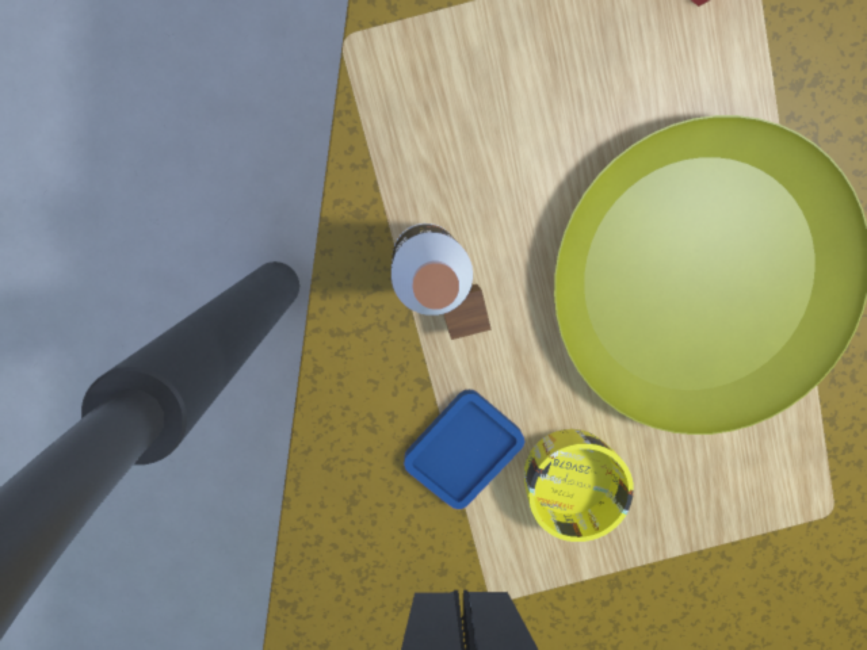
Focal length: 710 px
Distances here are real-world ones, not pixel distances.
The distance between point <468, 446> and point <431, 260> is 0.237 metres.
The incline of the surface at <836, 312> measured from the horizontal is 39°.
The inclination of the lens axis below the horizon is 78°.
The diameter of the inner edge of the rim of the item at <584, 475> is 0.083 metres.
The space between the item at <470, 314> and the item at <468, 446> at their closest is 0.056 metres.
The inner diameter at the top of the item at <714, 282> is 0.270 metres.
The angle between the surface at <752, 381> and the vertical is 61°.
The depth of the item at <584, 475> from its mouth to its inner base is 0.039 metres.
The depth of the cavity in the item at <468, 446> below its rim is 0.008 metres.
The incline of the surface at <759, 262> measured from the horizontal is 0°.
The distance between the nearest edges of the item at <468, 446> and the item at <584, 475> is 0.012 metres.
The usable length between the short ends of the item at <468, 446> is 0.081 metres.
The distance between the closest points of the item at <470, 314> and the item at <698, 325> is 0.056 metres.
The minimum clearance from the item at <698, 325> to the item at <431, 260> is 0.078 metres.
